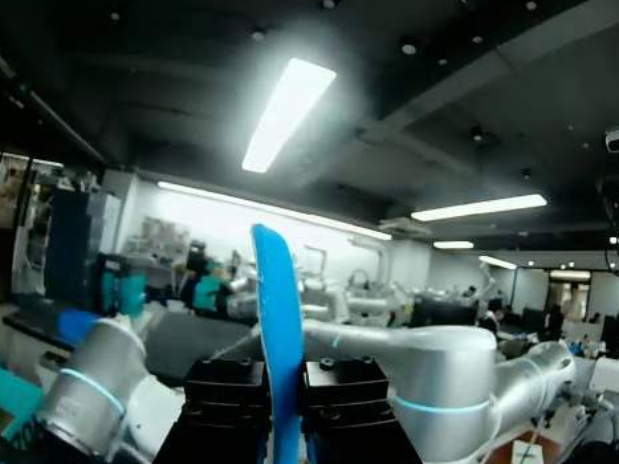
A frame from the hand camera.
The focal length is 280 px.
(1) Now find how far the surface at (159, 53) is from the surface at (192, 224). Answer in a sentence.
Solution: The distance is about 12.9 feet.
(2) Calculate the distance from the surface at (271, 106) to the surface at (206, 310). Tell me briefly.
Solution: Roughly 6.5 feet in a straight line.
(3) Which is more close to camera, the surface at (206, 310) or the surface at (192, 224)? Answer in a sentence.
Solution: The surface at (206, 310) is nearer the lens.
(4) Which is farther from the spot the photo was taken from, the surface at (309, 190) or the surface at (271, 106)? Answer in a sentence.
Solution: The surface at (309, 190) is farther.
(5) Which one is more in the foreground, the surface at (431, 264) or the surface at (159, 53)? Tell me briefly.
Solution: Looks like the surface at (159, 53).
(6) Let me check the distance from the surface at (241, 70) to the surface at (309, 190). Answer in a sentence.
Solution: The distance is about 11.0 feet.
(7) Please tell me the depth of the surface at (241, 70) as seen from the camera. Tell me briefly.
Solution: About 7.9 feet from the camera.
